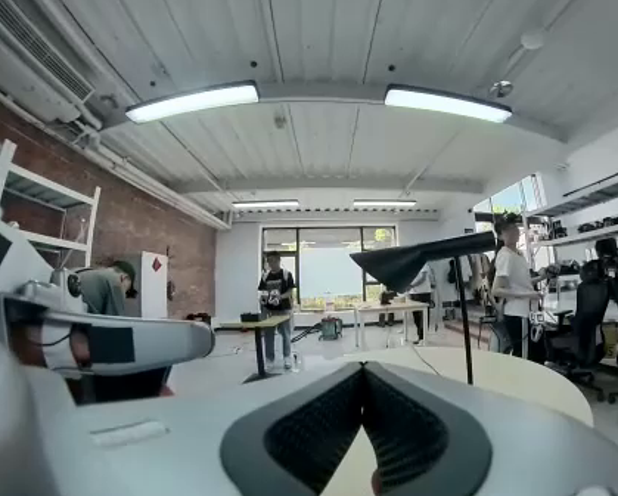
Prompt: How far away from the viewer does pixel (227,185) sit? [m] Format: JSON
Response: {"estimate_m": 3.19}

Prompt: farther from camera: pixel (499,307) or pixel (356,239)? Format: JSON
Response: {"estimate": "pixel (356,239)"}

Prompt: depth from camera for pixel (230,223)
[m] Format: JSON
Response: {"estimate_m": 4.40}

